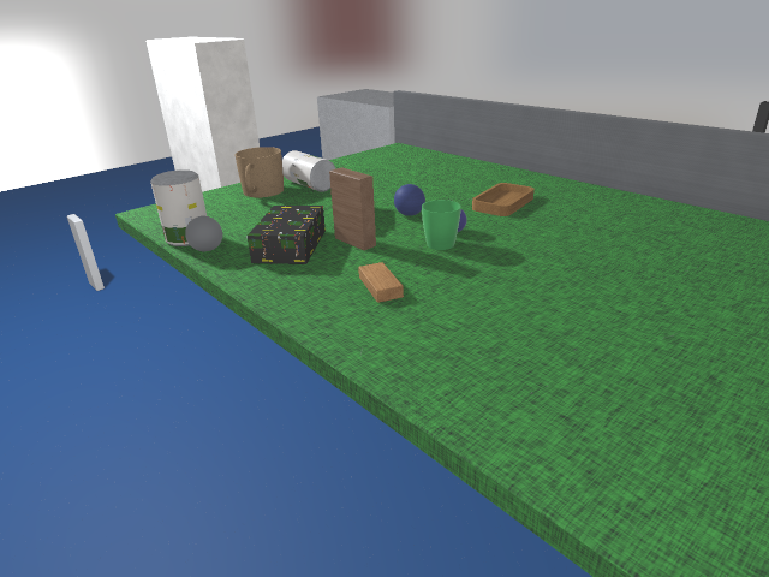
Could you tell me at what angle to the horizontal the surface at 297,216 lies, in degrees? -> 0°.
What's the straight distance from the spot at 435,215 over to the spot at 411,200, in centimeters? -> 14.5 cm.
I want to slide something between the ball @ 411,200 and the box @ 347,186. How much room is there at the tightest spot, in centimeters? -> 10.8 cm.
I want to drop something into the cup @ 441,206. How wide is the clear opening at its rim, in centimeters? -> 5.7 cm.
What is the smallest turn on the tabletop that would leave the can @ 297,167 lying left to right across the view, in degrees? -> 49°.
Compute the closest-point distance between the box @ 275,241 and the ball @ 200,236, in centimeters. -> 6.2 cm.
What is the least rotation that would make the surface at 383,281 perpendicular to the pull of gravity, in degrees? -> 0°.
